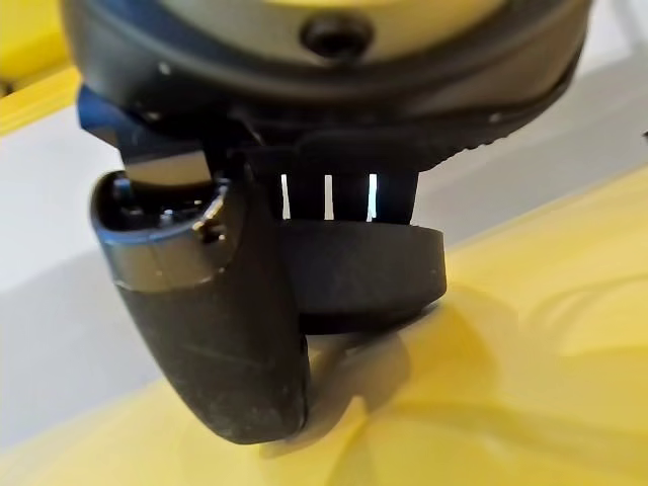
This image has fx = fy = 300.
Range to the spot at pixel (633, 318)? Approx. 113 millimeters.
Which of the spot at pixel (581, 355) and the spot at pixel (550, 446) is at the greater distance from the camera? The spot at pixel (581, 355).
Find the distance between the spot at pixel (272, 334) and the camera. Approx. 76 millimeters.
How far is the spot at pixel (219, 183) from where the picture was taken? Approx. 61 millimeters.
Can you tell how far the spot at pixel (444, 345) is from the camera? Approx. 134 millimeters.
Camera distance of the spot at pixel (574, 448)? Approx. 83 millimeters.
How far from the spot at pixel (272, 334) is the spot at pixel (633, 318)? Approx. 133 millimeters.
